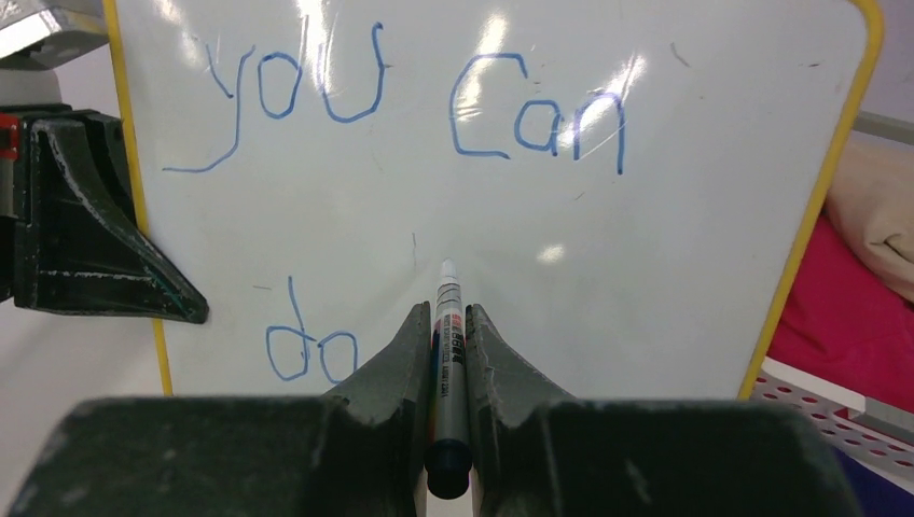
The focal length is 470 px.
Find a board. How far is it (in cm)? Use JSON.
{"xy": [585, 144], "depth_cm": 22.7}
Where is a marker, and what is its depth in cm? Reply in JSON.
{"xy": [448, 457], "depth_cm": 8.9}
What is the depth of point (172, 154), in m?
0.248
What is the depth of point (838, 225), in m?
0.324
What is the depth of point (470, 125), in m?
0.230
